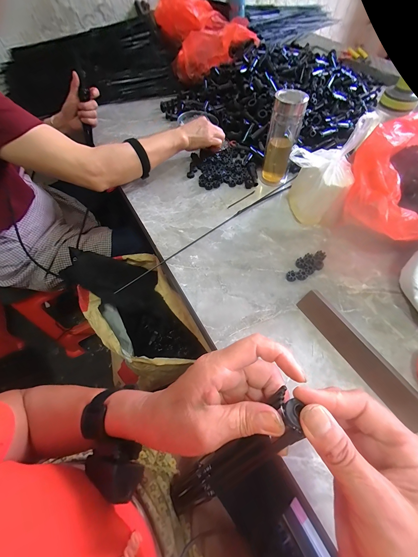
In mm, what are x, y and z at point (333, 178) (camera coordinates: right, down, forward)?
(228, -184, 433)

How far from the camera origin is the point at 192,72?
2.653 ft

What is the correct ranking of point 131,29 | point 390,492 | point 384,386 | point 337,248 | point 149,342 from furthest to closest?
point 131,29, point 149,342, point 337,248, point 384,386, point 390,492

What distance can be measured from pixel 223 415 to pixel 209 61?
1.038 m

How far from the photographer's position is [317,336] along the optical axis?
1.242 ft

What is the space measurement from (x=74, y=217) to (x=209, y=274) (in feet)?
2.179

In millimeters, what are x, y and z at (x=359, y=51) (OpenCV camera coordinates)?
(642, -967, 1011)

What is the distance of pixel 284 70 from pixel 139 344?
94.0cm

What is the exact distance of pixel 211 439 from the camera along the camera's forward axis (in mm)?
171

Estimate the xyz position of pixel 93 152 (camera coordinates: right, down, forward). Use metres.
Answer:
(-0.232, -0.252, 0.475)

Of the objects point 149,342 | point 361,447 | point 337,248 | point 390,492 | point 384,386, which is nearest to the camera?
point 390,492

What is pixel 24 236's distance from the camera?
0.646 m

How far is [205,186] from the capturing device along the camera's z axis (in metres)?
0.579

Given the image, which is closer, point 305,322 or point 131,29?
point 305,322

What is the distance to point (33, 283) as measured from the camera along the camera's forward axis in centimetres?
68.2

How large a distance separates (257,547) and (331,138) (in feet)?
2.911

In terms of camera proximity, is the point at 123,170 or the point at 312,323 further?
the point at 123,170

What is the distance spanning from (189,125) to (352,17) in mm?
1862

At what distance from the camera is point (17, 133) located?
0.427m

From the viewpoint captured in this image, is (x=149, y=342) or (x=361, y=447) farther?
(x=149, y=342)

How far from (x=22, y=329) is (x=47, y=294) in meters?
0.541

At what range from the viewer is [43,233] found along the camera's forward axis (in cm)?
68.3

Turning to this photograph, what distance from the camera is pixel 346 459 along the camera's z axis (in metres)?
0.148
